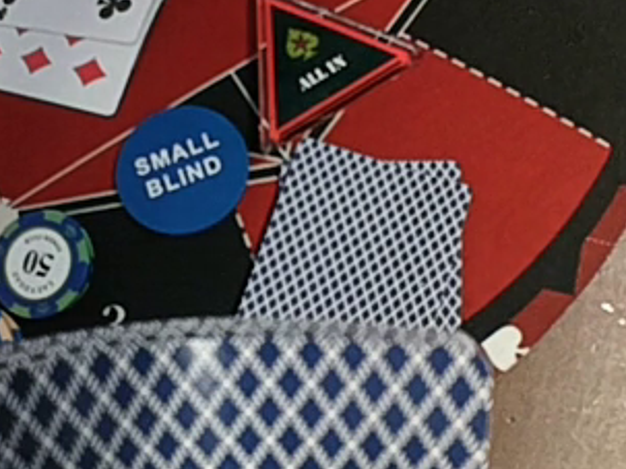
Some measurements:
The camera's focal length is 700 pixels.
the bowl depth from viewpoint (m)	Not visible.
blue SMALL BLIND disc visible	Yes.
